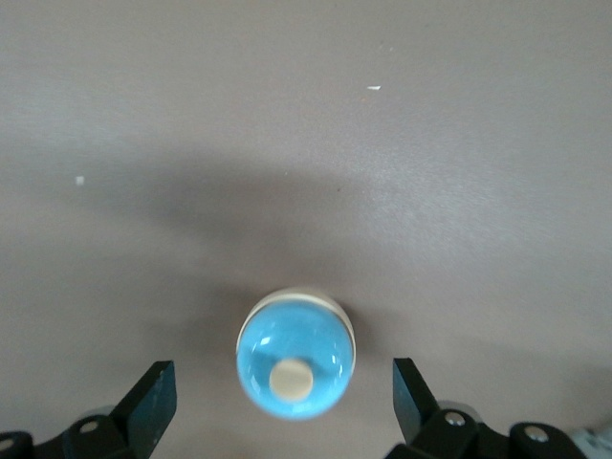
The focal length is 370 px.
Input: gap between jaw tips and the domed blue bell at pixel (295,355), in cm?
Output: About 0.8 cm
